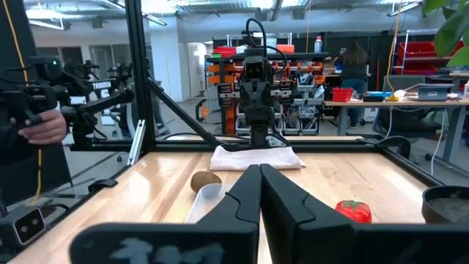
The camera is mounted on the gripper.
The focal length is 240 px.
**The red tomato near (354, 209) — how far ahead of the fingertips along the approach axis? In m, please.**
0.199 m forward.

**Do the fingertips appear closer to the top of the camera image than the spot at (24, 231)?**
Yes.

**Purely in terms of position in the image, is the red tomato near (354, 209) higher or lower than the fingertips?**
In the image, the red tomato near (354, 209) appears lower than the fingertips.

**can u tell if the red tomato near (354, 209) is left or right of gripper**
My answer: right.

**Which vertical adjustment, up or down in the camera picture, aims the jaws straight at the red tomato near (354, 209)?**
Go down.

